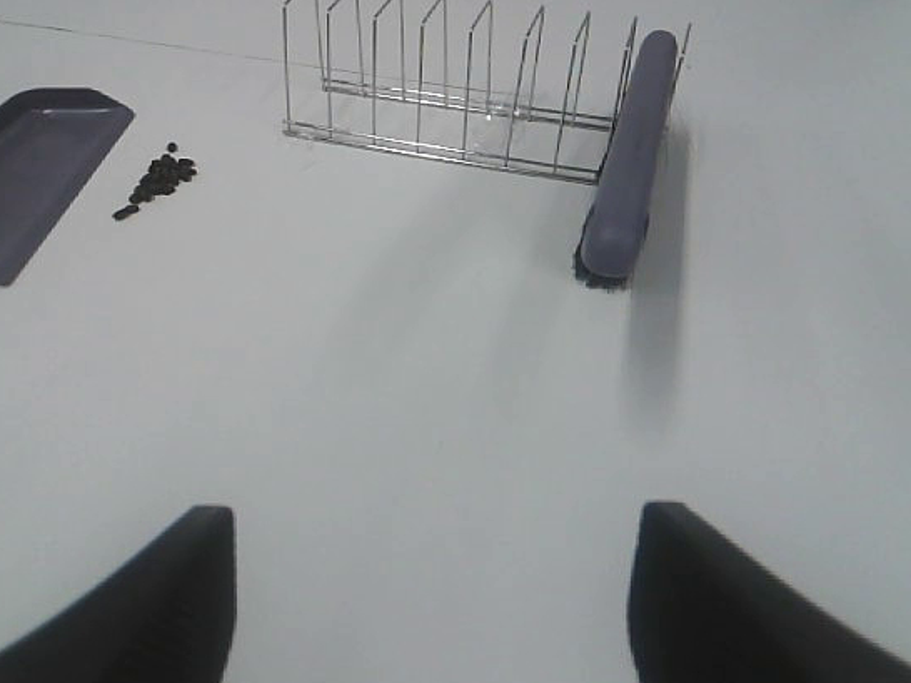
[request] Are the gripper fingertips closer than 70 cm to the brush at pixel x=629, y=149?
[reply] Yep
